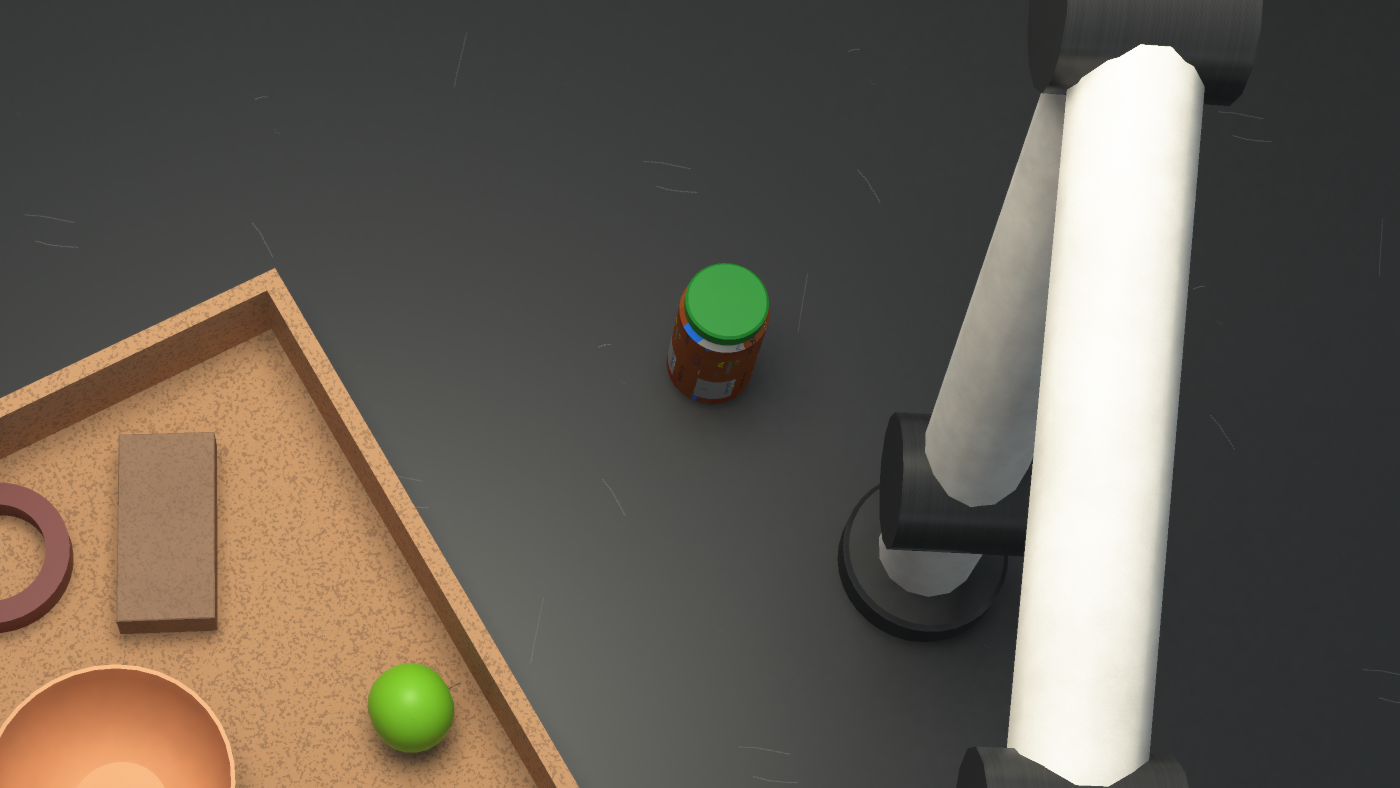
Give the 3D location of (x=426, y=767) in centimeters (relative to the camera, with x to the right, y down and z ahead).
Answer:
(-20.3, 27.7, 188.9)

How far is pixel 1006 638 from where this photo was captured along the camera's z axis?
6.497ft

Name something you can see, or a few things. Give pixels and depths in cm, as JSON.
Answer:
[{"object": "jar", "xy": [718, 333], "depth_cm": 191.4}]

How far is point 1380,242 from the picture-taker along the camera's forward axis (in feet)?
7.067

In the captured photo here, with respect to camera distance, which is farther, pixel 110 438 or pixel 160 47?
pixel 160 47

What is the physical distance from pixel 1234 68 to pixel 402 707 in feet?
2.599

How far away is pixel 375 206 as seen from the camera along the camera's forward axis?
2066mm

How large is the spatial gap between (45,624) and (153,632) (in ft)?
0.263

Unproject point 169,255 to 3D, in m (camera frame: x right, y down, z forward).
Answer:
(-0.423, -0.110, 2.029)

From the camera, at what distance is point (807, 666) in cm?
195.4

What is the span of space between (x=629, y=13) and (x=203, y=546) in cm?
59.6

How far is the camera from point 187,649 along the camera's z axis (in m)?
1.904

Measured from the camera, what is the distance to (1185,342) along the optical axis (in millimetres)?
2097

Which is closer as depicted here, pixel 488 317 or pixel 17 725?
pixel 17 725

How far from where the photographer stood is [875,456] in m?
2.028

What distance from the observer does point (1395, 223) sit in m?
2.163

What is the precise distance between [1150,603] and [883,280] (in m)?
0.784
